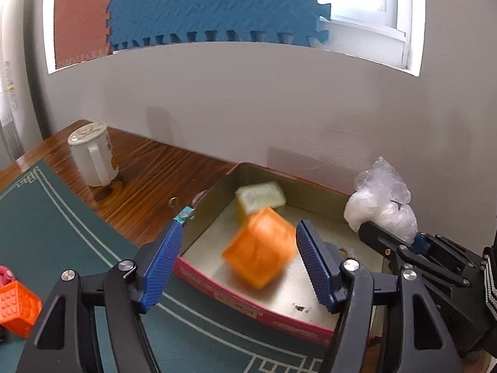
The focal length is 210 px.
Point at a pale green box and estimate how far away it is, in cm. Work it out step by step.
Location: (260, 198)
Endpoints: (238, 207), (281, 189)
Size in the image = sqrt((281 - 238)^2 + (207 - 189)^2) = 47 px
Actual size ≈ 6.0 cm
Distance from the camera = focal length * actual size / size in the image = 210 * 6.0 / 47 = 26.8 cm
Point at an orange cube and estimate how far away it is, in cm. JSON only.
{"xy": [259, 248], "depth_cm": 18.7}
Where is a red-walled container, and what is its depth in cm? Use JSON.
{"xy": [236, 298], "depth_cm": 15.4}
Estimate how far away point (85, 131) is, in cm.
31.4
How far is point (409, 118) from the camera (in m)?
0.216
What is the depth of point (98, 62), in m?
0.457
